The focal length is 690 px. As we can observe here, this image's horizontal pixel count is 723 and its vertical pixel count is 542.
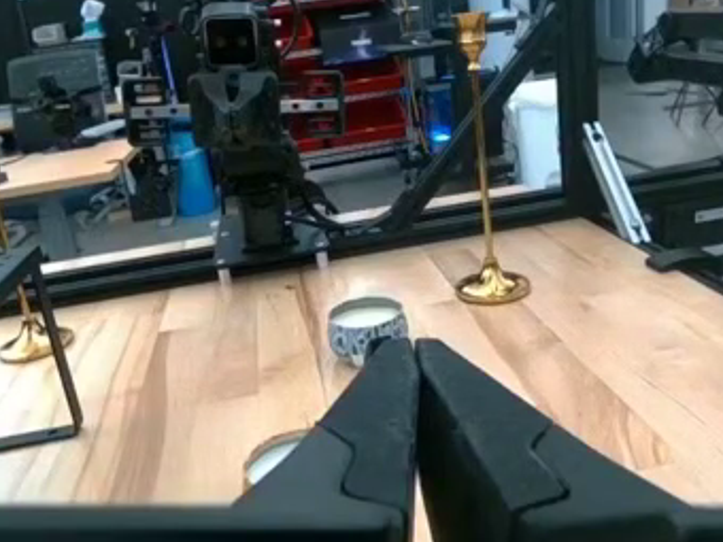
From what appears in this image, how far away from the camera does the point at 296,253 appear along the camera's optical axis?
75.4 centimetres

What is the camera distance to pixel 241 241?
0.781 metres

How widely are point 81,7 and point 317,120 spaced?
4.722 meters

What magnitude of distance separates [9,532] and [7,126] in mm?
4780

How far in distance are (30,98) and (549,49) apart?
2.526m

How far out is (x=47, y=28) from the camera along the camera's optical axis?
4.656 metres

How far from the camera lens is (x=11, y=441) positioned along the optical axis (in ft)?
1.603

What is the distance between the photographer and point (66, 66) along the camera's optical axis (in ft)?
10.669

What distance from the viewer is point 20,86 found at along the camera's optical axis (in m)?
3.157

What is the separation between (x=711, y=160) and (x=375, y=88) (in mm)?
3978

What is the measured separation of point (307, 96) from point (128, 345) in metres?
0.276

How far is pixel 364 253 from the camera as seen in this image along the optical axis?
0.775m

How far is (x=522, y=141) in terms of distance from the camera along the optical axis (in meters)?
3.830

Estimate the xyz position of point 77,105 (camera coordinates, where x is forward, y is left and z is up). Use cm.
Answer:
(271.0, 113.3, 66.3)

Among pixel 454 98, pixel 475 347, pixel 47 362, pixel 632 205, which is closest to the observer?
pixel 475 347

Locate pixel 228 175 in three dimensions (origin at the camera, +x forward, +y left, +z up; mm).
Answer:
(720, 140, 101)

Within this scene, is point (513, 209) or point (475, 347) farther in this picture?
point (513, 209)

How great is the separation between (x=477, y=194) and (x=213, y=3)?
15.88 inches

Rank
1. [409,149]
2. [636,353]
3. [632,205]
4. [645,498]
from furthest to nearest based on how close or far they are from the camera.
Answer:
[409,149], [632,205], [636,353], [645,498]

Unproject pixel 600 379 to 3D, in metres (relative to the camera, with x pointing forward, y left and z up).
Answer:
(0.469, -0.162, -0.073)

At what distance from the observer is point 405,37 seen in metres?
4.368

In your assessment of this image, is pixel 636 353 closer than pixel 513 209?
Yes

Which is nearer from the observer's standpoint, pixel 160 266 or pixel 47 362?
pixel 47 362
